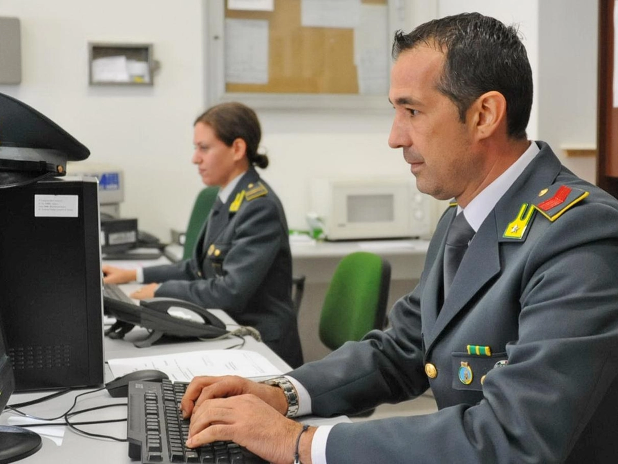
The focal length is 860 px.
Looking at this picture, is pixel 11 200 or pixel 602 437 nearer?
pixel 602 437

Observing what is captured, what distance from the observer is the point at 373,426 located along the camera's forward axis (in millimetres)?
1151

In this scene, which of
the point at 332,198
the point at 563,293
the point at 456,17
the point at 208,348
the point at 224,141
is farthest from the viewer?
the point at 332,198

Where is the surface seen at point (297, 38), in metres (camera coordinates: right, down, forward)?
(-0.06, -0.96, 4.26)

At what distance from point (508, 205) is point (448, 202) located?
276cm

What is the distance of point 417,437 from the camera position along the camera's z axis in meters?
1.11

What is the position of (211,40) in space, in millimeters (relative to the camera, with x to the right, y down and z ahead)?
(-473, -925, 4156)

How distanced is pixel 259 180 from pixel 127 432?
70.0 inches

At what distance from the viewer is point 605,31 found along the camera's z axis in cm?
281

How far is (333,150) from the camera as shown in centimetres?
438

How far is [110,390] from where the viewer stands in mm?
1566

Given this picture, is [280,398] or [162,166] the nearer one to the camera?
[280,398]

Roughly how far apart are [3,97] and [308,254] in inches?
92.5

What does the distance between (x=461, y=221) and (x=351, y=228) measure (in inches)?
104

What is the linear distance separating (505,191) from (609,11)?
173cm

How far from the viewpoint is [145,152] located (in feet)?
13.7

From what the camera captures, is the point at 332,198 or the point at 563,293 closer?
the point at 563,293

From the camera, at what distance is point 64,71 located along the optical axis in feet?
13.1

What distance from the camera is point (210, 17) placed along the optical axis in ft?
13.6

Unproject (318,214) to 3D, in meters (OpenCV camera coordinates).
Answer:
(0.05, -0.08, 4.21)

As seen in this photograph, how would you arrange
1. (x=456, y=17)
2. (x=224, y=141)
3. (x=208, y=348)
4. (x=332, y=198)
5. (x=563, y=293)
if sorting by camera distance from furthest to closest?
(x=332, y=198) > (x=224, y=141) > (x=208, y=348) > (x=456, y=17) > (x=563, y=293)

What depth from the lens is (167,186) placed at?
4209 mm

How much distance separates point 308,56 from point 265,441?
332 centimetres
